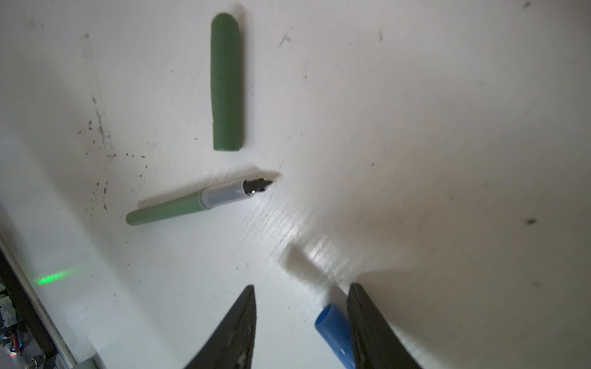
<question>If you traced a finger across the picture starting from its right side, would it hit the green pen at pixel (x=232, y=191) after the blue pen cap at pixel (x=331, y=324)?</question>
<answer>yes</answer>
<question>To make the blue pen cap at pixel (x=331, y=324) bump the green pen at pixel (x=232, y=191) by a sideways shove, should the shove go rightward or leftward, as the camera sees it?</question>
<answer>leftward</answer>
<question>If you crop this photo from the top edge downward, is the green pen at pixel (x=232, y=191) the last of the two to be cut away, compared with the blue pen cap at pixel (x=331, y=324)?</question>
<answer>no</answer>
